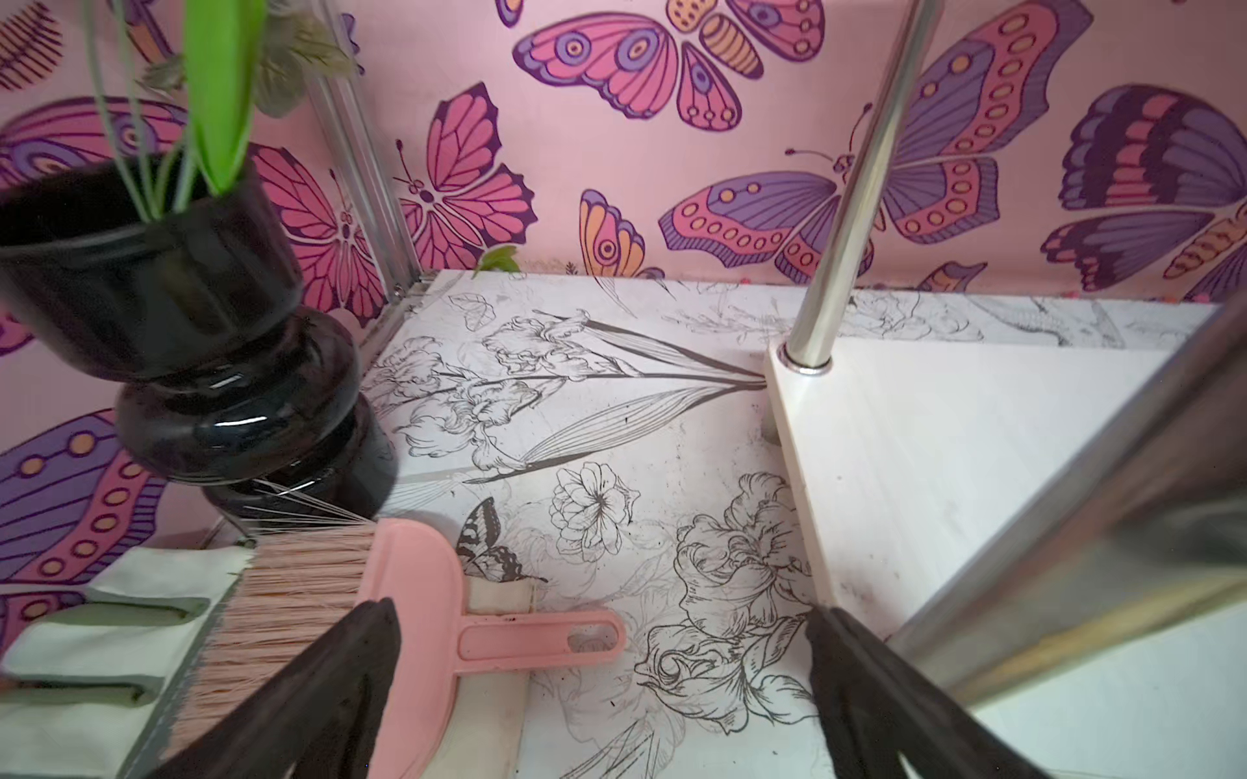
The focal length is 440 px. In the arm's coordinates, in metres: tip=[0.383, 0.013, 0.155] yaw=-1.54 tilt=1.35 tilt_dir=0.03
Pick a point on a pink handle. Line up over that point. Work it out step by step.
Pink handle: at (513, 642)
Where the gripper would land: (610, 778)
Gap right in the picture: about -0.045 m
Gap up in the picture: about 0.045 m
Picture right, in the arm's axes = (cos(yaw), sin(yaw)) = (cos(-1.54), sin(-1.54)) = (0.031, -1.000)
Picture up, in the arm's axes = (-sin(yaw), cos(yaw)) = (1.000, 0.031)
Move = gap right * picture right + gap up * picture up = -0.045 * (0.031, -1.000) + 0.045 * (1.000, 0.031) = (0.044, 0.046) m
Goal = tip + move = (0.383, 0.013) + (0.044, 0.046) = (0.427, 0.059) m
Length of the move = sqrt(0.044^2 + 0.046^2) = 0.064 m
Lined up before the move (within 0.02 m)? 0.064 >= 0.02, so no
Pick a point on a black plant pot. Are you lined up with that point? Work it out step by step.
Black plant pot: at (162, 304)
Where the gripper would land: (610, 778)
Gap right in the picture: about -0.165 m
Gap up in the picture: about 0.104 m
Picture right, in the arm's axes = (cos(yaw), sin(yaw)) = (cos(-1.54), sin(-1.54)) = (0.031, -1.000)
Picture up, in the arm's axes = (-sin(yaw), cos(yaw)) = (1.000, 0.031)
Move = gap right * picture right + gap up * picture up = -0.165 * (0.031, -1.000) + 0.104 * (1.000, 0.031) = (0.099, 0.168) m
Goal = tip + move = (0.383, 0.013) + (0.099, 0.168) = (0.482, 0.181) m
Length of the move = sqrt(0.099^2 + 0.168^2) = 0.195 m
Lined up (within 0.02 m)? 0.195 >= 0.02, so no
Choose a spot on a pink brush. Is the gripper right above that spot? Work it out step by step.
Pink brush: at (452, 642)
Where the gripper would land: (610, 778)
Gap right in the picture: about -0.074 m
Gap up in the picture: about 0.044 m
Picture right, in the arm's axes = (cos(yaw), sin(yaw)) = (cos(-1.54), sin(-1.54)) = (0.031, -1.000)
Picture up, in the arm's axes = (-sin(yaw), cos(yaw)) = (1.000, 0.031)
Move = gap right * picture right + gap up * picture up = -0.074 * (0.031, -1.000) + 0.044 * (1.000, 0.031) = (0.042, 0.075) m
Goal = tip + move = (0.383, 0.013) + (0.042, 0.075) = (0.425, 0.088) m
Length of the move = sqrt(0.042^2 + 0.075^2) = 0.086 m
Lined up (within 0.02 m)? 0.086 >= 0.02, so no
